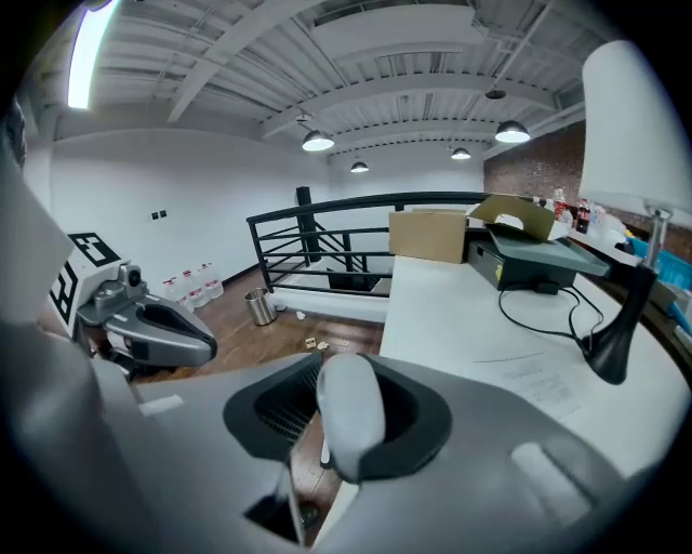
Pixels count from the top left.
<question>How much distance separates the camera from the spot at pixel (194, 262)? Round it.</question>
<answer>The spot at pixel (194, 262) appears at a camera distance of 201 centimeters.</answer>
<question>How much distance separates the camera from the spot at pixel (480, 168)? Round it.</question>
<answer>The spot at pixel (480, 168) appears at a camera distance of 405 centimeters.</answer>
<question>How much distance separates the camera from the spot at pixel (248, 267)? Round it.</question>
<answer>The spot at pixel (248, 267) appears at a camera distance of 304 centimeters.</answer>
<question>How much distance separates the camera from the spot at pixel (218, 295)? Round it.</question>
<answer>The spot at pixel (218, 295) appears at a camera distance of 221 centimeters.</answer>
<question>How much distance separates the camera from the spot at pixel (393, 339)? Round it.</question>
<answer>The spot at pixel (393, 339) appears at a camera distance of 20 centimeters.</answer>
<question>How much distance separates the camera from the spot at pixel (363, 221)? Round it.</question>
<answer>The spot at pixel (363, 221) appears at a camera distance of 635 centimeters.</answer>
